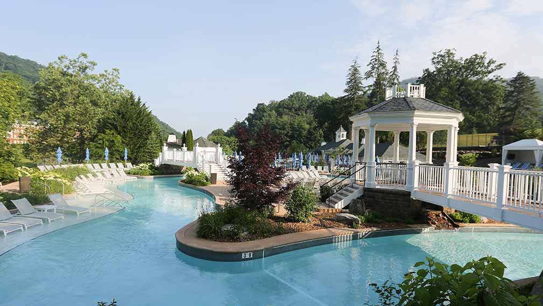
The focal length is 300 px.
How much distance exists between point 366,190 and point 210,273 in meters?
7.04

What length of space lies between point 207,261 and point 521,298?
637 centimetres

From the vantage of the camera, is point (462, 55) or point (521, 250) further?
point (462, 55)

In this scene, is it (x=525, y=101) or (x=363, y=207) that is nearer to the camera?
(x=363, y=207)

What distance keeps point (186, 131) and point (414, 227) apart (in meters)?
33.9

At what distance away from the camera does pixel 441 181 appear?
9557mm

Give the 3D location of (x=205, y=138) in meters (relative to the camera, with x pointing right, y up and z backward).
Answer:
(-7.34, 1.56, -33.85)

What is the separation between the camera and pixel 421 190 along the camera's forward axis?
10.1m

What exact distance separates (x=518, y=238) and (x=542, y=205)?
387cm

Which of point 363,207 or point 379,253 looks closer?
point 379,253

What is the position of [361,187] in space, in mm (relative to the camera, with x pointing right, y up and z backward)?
(3458, -1333, -11619)

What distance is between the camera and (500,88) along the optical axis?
47.2 meters

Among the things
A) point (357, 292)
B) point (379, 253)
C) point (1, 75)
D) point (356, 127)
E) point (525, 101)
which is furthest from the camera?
point (525, 101)

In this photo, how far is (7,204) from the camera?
1050 cm

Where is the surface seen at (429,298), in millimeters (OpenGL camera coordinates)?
(807, -743, -1526)

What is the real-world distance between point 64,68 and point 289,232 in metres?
35.2

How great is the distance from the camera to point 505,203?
674 centimetres

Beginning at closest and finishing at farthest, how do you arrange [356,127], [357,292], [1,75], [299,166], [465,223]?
[357,292], [465,223], [356,127], [1,75], [299,166]

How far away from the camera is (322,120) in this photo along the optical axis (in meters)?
65.2

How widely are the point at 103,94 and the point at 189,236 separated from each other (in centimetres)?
3178

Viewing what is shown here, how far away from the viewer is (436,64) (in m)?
54.0

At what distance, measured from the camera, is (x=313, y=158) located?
46.8 metres

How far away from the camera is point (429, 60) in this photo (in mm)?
55735
